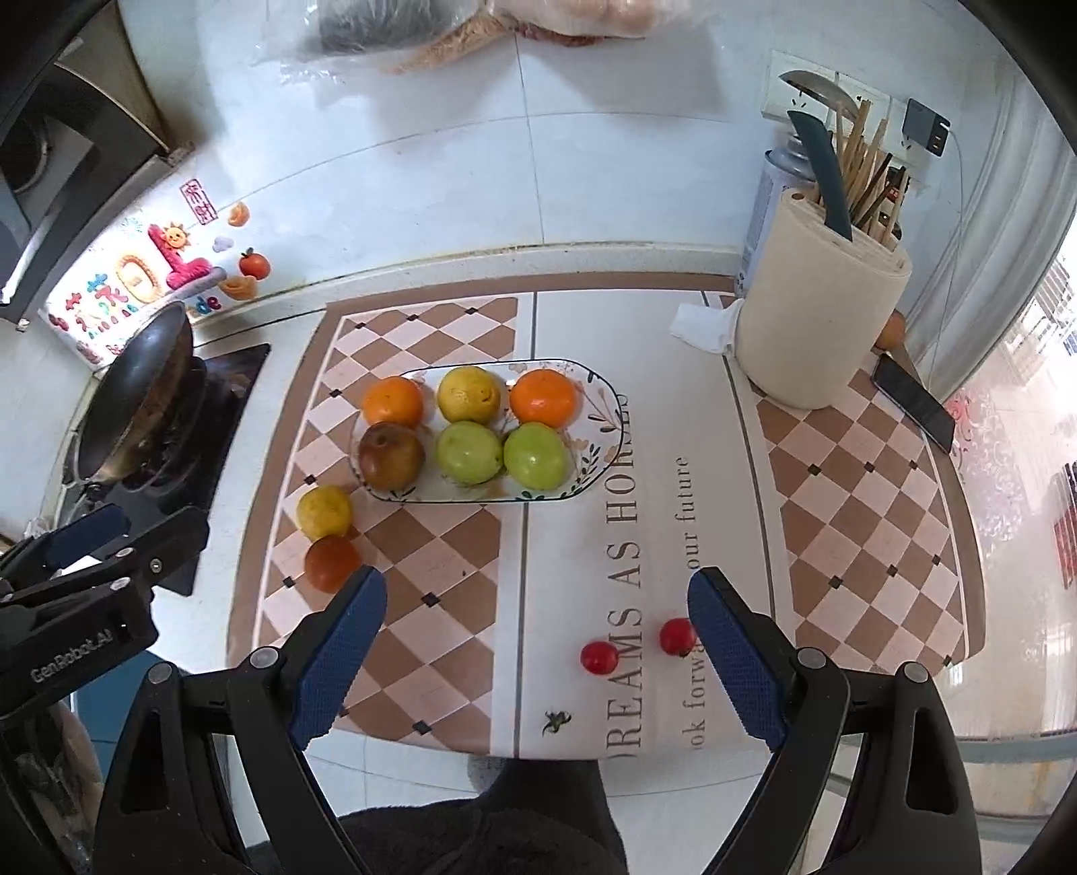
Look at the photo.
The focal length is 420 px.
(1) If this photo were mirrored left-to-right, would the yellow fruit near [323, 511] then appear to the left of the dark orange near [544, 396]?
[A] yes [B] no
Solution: [B]
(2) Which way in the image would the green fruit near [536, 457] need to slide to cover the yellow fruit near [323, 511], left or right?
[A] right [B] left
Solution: [B]
